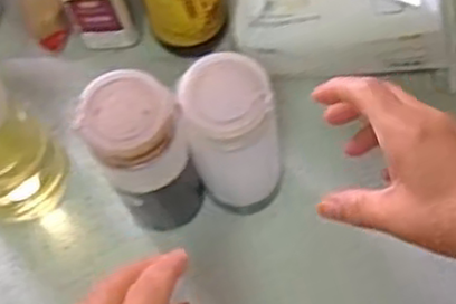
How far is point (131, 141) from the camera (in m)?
0.526
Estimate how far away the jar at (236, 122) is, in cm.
55.9
